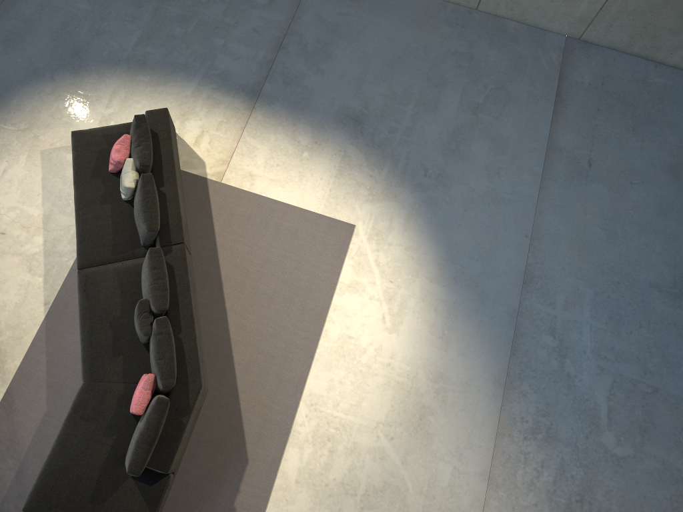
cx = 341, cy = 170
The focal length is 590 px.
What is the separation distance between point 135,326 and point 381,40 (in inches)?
176

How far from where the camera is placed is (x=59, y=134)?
661 centimetres

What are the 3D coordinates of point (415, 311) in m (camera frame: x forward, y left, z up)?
(6.08, -0.77, -1.46)

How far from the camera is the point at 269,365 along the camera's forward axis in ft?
18.8

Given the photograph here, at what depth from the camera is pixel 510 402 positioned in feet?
18.9

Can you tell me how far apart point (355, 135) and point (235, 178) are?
1487 mm

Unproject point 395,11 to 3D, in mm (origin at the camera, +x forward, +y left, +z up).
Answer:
(7710, -707, 2103)

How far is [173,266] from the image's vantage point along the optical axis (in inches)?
217

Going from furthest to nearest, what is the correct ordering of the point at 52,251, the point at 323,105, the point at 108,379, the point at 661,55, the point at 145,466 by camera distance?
the point at 661,55 > the point at 323,105 > the point at 52,251 > the point at 108,379 > the point at 145,466

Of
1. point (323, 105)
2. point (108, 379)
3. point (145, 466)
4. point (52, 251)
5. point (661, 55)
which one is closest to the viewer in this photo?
point (145, 466)

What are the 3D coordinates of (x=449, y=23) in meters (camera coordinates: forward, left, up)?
(7.69, -1.42, 1.94)

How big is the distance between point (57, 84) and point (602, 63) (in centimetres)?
677

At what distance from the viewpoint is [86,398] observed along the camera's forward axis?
5.13 m

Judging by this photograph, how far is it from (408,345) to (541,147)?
289cm

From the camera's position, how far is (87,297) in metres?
5.49

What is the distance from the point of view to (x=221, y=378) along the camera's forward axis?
566 centimetres

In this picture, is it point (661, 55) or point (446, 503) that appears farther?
point (661, 55)

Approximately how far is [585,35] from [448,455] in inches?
212

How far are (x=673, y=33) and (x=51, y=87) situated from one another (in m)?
7.50

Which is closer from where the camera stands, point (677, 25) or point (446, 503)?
point (446, 503)

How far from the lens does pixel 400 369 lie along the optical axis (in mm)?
5822

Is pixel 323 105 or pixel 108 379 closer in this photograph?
pixel 108 379

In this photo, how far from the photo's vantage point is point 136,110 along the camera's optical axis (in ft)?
22.4
